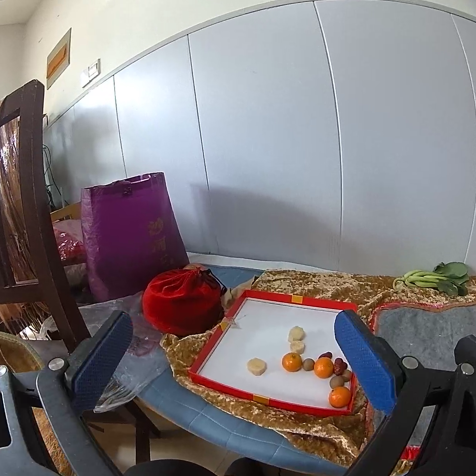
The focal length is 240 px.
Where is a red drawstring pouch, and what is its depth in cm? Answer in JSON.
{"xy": [181, 299], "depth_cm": 45.6}
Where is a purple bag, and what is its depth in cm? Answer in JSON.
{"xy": [131, 234], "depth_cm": 49.5}
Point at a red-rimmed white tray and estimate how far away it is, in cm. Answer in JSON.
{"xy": [254, 327], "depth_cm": 47.0}
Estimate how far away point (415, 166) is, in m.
0.428
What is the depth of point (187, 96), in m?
0.629
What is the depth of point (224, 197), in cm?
71.2
